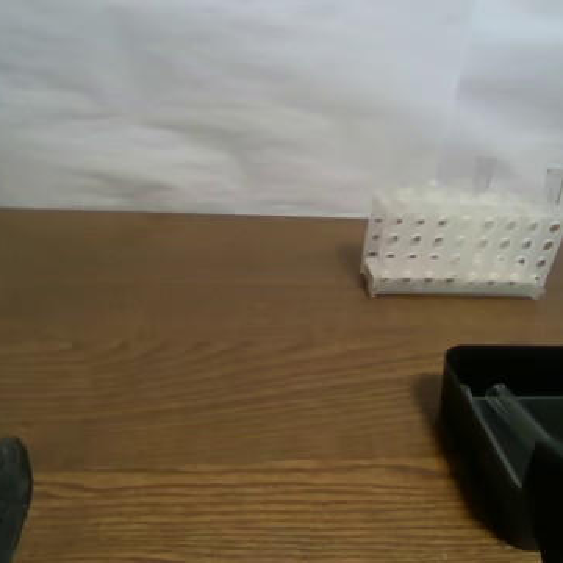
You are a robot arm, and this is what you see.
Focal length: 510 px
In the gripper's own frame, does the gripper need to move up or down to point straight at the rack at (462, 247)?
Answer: down
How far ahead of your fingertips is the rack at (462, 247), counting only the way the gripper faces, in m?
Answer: 0.375m
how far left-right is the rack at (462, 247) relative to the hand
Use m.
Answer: 0.165m right
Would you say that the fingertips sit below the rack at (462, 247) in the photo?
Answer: yes
